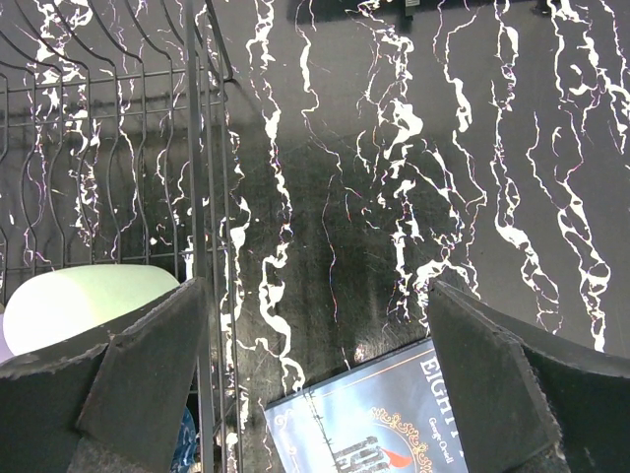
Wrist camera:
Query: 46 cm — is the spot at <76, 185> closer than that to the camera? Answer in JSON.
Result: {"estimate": true}
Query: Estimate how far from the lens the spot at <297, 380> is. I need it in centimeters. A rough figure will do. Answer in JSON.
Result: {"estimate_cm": 33}
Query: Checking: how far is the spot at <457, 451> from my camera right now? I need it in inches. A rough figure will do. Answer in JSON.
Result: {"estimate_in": 12}
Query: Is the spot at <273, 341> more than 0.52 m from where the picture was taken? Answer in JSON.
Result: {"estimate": false}
